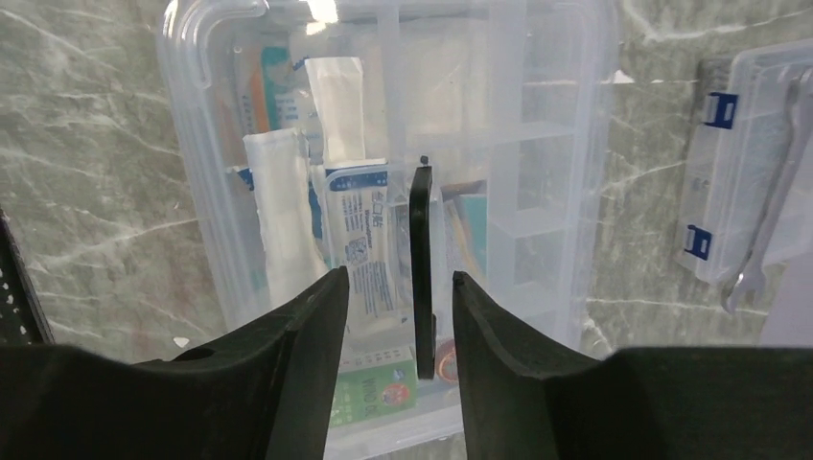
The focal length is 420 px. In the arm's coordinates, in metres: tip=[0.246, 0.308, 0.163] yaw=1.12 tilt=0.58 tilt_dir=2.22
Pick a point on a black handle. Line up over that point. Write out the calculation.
Black handle: pixel (422, 182)
Going straight down, the gripper lands at: (378, 243)
Offset right in the picture ~ 0.009 m
Offset up in the picture ~ 0.034 m
Picture right, in the arm's axes = (cos(yaw), sin(yaw)) = (cos(1.12), sin(1.12)) = (0.436, 0.900)
Picture up, in the arm's axes = (-sin(yaw), cos(yaw)) = (-0.900, 0.436)
Move = offset right * picture right + offset up * picture up = 0.009 * (0.436, 0.900) + 0.034 * (-0.900, 0.436) = (-0.027, 0.023) m
New position = tip + move = (0.246, 0.308) + (-0.027, 0.023) = (0.219, 0.331) m
Length of the move = sqrt((-0.027)**2 + 0.023**2) = 0.035 m
Lined up before the move (within 0.02 m)? 0.035 >= 0.02, so no
